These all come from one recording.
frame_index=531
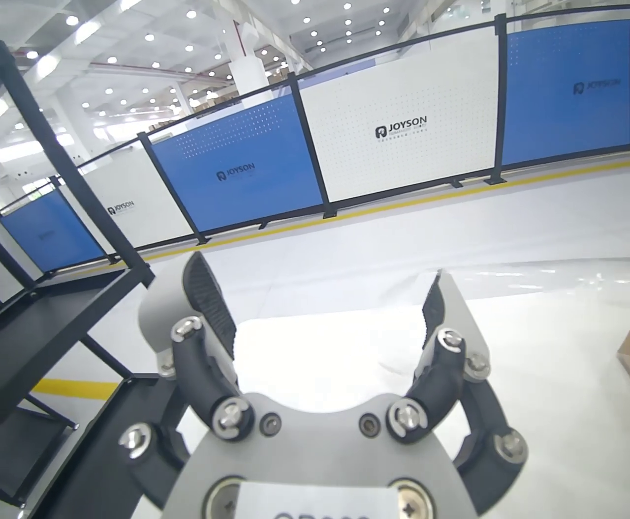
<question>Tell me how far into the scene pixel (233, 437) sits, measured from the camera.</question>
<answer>It's roughly 6 cm from the lens.</answer>
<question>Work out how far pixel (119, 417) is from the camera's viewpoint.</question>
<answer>57 cm, roughly.</answer>
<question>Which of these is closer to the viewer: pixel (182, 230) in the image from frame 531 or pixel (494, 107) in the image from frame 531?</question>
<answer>Pixel (494, 107) in the image from frame 531, it seems.</answer>
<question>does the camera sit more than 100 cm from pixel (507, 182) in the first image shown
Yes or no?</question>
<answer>Yes.</answer>
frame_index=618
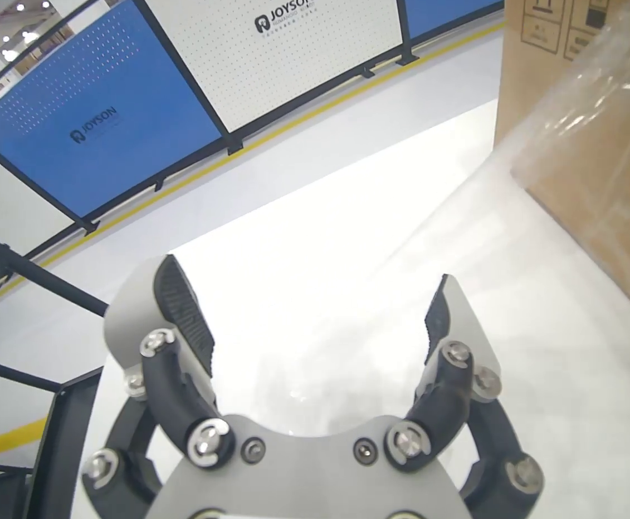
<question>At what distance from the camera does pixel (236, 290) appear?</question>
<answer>It's about 27 cm away.</answer>
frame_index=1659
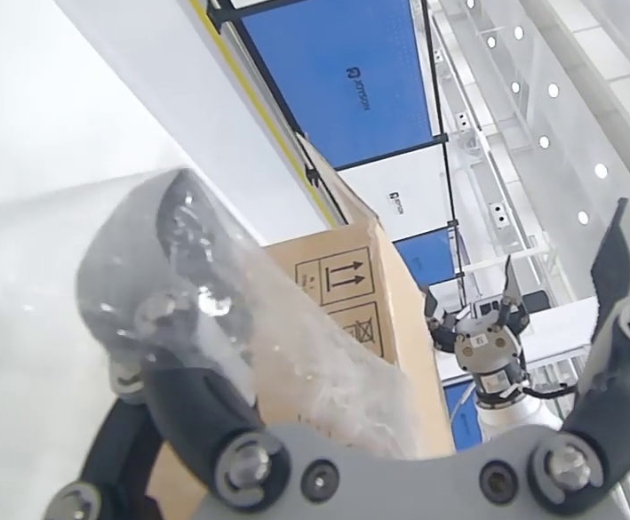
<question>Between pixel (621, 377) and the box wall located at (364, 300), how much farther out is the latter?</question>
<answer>Looks like 19 cm.</answer>
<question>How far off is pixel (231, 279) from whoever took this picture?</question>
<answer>I'd estimate 11 cm.</answer>
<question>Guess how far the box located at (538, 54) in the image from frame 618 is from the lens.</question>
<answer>It's about 15 cm away.</answer>
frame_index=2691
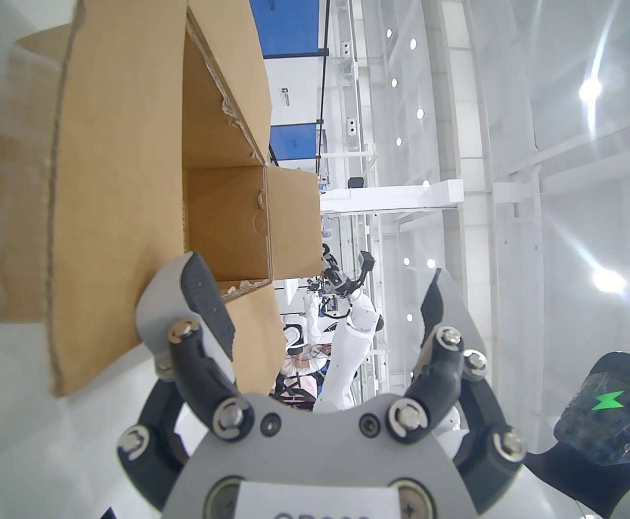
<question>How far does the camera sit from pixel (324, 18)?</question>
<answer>It's about 206 cm away.</answer>
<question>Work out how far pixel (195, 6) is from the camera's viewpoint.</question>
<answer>I'd estimate 17 cm.</answer>
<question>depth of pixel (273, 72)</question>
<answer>Roughly 269 cm.</answer>
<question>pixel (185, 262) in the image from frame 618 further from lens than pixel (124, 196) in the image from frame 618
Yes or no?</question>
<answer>No.</answer>
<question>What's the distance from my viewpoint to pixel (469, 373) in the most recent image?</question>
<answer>About 8 cm.</answer>
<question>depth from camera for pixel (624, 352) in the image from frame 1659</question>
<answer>Around 7 cm.</answer>
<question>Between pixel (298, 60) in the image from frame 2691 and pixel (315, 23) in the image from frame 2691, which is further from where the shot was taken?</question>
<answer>Pixel (298, 60) in the image from frame 2691, by depth.</answer>
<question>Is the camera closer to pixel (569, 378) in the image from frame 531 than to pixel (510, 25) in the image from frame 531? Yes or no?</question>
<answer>Yes.</answer>
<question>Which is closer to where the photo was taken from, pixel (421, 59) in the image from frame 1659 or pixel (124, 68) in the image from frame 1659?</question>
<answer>Going with pixel (124, 68) in the image from frame 1659.</answer>
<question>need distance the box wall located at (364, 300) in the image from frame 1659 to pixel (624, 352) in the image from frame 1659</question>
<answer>Best guess: 19 cm.</answer>
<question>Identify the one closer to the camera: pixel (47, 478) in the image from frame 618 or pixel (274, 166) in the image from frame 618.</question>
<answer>Pixel (47, 478) in the image from frame 618.</answer>
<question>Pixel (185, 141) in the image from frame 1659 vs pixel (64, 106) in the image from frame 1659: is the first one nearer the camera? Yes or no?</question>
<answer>No.</answer>
